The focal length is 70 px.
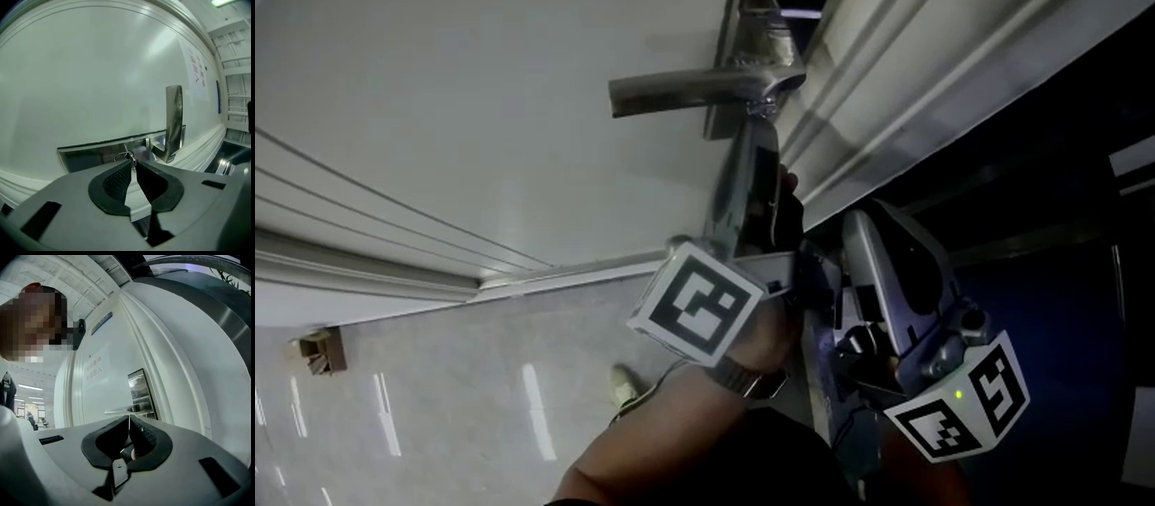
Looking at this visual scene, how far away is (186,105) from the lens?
0.587 ft

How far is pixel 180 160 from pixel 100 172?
0.693ft

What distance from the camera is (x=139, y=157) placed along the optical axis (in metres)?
0.144

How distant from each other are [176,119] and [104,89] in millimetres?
125

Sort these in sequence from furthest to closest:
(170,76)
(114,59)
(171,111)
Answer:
(170,76), (114,59), (171,111)

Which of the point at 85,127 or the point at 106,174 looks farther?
the point at 85,127

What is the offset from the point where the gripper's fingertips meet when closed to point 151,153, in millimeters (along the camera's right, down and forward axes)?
(35, 9, 39)

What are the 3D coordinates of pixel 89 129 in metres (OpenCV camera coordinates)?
(-0.062, 0.006, 0.124)

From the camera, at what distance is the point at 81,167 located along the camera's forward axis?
118mm

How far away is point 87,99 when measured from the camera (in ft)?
0.378

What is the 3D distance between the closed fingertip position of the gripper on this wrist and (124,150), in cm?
3.3

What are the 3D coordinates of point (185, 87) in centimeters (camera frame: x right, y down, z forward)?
(18.5, -11.9, 17.0)

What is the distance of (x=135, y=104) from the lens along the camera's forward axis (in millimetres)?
138

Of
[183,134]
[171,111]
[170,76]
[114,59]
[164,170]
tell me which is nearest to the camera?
[164,170]

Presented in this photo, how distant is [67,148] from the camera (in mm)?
115

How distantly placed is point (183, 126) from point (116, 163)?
21.4cm

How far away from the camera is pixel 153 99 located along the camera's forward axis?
0.146 metres

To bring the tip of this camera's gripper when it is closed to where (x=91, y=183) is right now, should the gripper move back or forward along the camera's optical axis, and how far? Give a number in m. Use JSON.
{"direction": "back", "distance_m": 0.056}

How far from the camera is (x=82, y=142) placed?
0.403 ft

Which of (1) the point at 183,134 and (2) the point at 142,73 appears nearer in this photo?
(2) the point at 142,73

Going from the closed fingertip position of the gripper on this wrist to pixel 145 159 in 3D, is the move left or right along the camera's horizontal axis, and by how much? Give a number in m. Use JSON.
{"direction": "right", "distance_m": 0.023}

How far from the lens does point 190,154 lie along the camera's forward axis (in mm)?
178

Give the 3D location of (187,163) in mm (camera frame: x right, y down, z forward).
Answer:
(198, 124, 175)

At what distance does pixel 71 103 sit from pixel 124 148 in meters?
0.121

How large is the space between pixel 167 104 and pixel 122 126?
0.086m

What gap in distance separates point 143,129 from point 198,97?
27.7cm

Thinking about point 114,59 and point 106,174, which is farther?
point 114,59
